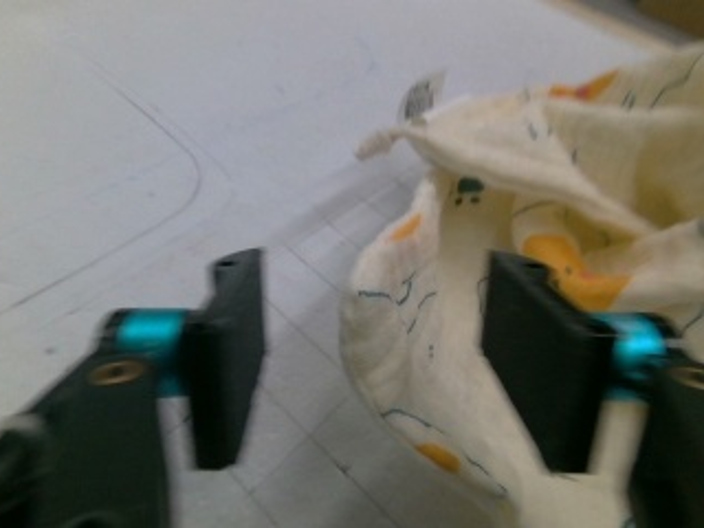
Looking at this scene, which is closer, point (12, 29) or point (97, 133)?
point (97, 133)

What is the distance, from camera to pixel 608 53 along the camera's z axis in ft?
1.115

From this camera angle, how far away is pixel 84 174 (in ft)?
0.530

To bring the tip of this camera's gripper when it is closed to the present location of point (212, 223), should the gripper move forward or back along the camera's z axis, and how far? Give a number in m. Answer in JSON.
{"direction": "forward", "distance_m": 0.046}

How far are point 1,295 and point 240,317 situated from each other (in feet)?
0.301

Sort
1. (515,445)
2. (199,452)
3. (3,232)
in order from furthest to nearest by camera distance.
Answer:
(3,232) → (515,445) → (199,452)

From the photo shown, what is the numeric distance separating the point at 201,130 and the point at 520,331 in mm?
153

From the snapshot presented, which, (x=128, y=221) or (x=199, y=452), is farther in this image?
(x=128, y=221)

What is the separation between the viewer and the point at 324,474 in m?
0.116

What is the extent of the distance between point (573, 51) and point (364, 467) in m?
0.321

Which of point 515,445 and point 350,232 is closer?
point 515,445

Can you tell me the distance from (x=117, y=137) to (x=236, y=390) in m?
0.142

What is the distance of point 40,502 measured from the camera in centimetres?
4.5

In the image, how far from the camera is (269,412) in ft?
0.403

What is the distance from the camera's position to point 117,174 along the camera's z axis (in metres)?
0.165

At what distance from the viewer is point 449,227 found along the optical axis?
171mm

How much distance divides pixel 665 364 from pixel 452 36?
0.284m

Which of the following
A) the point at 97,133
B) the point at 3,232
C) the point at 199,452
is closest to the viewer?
the point at 199,452

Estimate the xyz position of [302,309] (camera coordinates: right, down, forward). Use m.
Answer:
(-0.015, 0.014, 0.146)

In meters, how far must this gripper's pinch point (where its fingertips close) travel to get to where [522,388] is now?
0.041

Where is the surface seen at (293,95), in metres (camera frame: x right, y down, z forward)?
(-0.027, -0.078, 0.221)

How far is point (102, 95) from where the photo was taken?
0.631ft

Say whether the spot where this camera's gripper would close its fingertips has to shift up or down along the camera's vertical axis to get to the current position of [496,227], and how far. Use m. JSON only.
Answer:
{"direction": "up", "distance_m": 0.020}

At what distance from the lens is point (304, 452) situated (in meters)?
0.118

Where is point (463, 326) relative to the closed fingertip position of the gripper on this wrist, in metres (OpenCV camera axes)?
(0.029, 0.011, 0.030)

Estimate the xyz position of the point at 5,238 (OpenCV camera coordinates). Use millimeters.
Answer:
(-105, -8, 138)

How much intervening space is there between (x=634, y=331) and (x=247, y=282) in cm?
6.4
